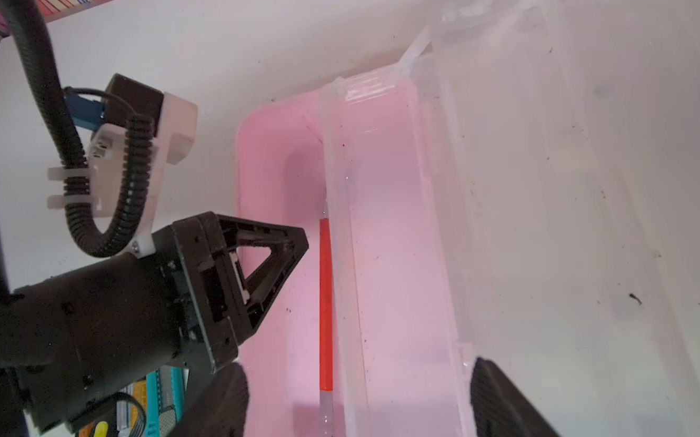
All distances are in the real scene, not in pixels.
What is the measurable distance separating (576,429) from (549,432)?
22.8 centimetres

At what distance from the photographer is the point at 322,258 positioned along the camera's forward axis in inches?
12.59

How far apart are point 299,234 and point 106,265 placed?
0.115 metres

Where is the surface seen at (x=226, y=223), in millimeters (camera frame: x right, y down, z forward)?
(-70, 1, 203)

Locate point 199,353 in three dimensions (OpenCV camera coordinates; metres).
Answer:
(-0.069, 0.057, 0.171)

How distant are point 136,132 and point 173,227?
1.65 inches

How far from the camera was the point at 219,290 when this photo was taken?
0.177 meters

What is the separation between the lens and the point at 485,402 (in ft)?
0.292

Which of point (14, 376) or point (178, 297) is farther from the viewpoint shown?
point (178, 297)

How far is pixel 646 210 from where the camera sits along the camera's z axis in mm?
253

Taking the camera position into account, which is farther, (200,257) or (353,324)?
(353,324)

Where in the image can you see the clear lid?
(579, 193)

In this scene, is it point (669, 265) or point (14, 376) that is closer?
point (14, 376)

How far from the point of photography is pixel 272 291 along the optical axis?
0.226 metres

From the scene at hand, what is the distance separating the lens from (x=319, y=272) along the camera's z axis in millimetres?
324

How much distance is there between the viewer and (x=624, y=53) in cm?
27.6

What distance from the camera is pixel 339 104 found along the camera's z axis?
0.811 feet

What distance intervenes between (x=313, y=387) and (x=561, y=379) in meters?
0.185
